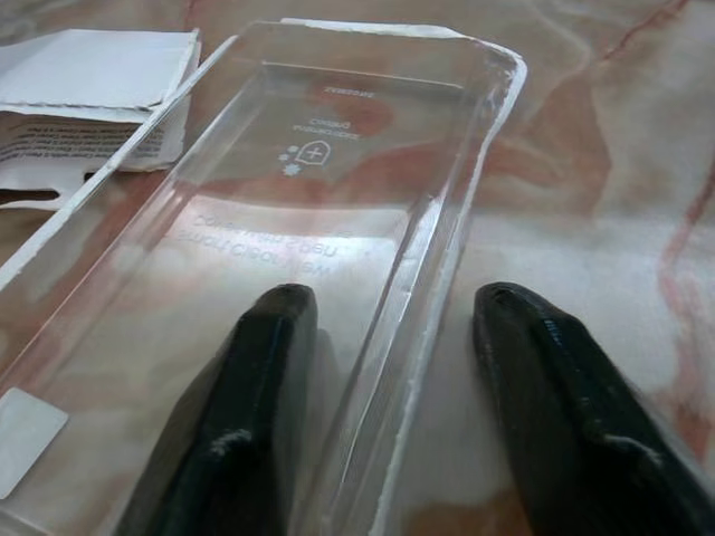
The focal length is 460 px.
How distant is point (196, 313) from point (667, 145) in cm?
14.8

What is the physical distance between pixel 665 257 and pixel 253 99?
145 millimetres

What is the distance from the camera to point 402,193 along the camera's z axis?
13.5 centimetres

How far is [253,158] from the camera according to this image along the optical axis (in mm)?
151

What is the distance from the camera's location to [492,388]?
0.314ft

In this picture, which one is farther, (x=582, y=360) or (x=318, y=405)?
(x=318, y=405)

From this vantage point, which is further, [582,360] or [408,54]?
[408,54]

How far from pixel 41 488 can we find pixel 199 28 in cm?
19.8

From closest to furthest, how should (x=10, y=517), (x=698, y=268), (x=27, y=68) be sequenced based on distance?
(x=10, y=517) → (x=698, y=268) → (x=27, y=68)

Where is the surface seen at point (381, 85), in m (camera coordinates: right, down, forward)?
(0.008, -0.066, 0.168)

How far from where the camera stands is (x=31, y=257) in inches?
5.30

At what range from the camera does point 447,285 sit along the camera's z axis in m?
0.114

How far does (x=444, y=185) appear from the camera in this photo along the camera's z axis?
0.443ft

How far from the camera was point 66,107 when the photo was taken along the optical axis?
0.153 m

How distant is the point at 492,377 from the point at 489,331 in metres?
0.011

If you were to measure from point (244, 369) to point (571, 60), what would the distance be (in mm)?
166

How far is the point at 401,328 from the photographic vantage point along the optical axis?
108 millimetres

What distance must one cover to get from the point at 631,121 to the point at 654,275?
61 mm

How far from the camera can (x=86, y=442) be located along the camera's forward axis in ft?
0.328

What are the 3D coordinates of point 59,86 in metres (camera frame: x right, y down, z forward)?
(-0.110, -0.065, 0.164)

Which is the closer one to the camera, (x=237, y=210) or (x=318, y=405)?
(x=318, y=405)

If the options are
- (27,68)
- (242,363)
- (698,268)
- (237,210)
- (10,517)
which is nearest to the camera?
(242,363)

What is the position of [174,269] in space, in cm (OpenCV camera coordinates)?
(-5.2, 0.2, 12.7)
